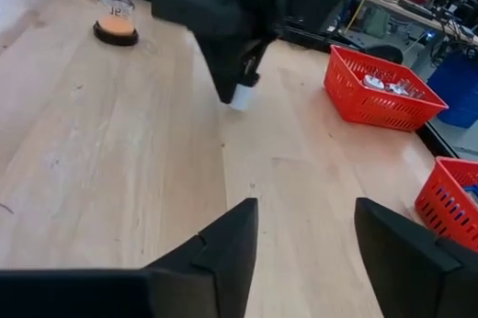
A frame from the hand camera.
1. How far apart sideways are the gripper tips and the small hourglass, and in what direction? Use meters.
left: 0.192 meters
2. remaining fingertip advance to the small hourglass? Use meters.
0.260 meters
